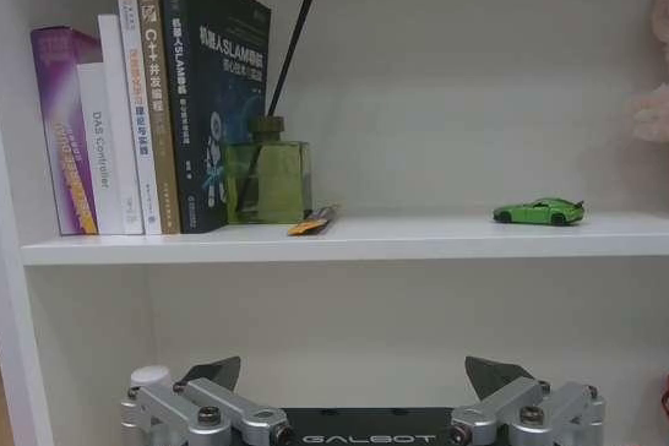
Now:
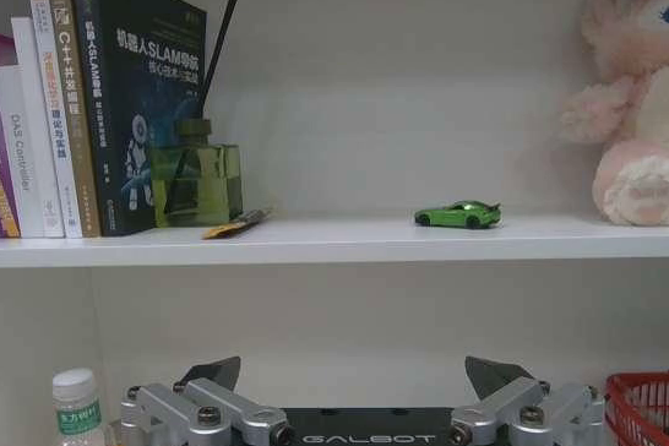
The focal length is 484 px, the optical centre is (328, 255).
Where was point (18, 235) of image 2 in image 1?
[96, 232]
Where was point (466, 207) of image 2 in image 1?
[549, 204]
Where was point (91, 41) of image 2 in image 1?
[177, 38]
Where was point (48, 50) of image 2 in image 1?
[134, 48]
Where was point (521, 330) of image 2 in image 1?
[579, 328]
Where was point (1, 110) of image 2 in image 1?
[83, 108]
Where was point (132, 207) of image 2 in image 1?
[210, 204]
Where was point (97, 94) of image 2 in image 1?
[181, 91]
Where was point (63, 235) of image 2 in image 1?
[142, 232]
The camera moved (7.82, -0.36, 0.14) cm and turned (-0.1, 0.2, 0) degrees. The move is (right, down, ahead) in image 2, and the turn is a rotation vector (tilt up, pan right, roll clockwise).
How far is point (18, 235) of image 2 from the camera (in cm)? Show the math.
In image 1: (96, 232)
Lens distortion: small
Without the rotation = (96, 232) rotated by (0.1, -0.2, 0) degrees = (94, 231)
Parallax in x = 94 - 18 = 76 px
Pixels from centre = 94 - 328 = -234 px
Depth = (focal length × move right - pixels from centre × move ahead) / parallax = (484 × 7.82 - (-234) × 0.14) / 76 = (3784.88 - (-32.76)) / 76 = 3817.64 / 76 = 50.2 cm
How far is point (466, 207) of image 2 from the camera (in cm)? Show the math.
In image 1: (549, 204)
Lens distortion: small
Without the rotation = (549, 204) rotated by (0.1, -0.2, 0) degrees = (547, 203)
Parallax in x = 547 - 466 = 81 px
Pixels from centre = 547 - 328 = 219 px
Depth = (focal length × move right - pixels from centre × move ahead) / parallax = (484 × 7.82 - 219 × 0.14) / 81 = (3784.88 - 30.66) / 81 = 3754.22 / 81 = 46.3 cm
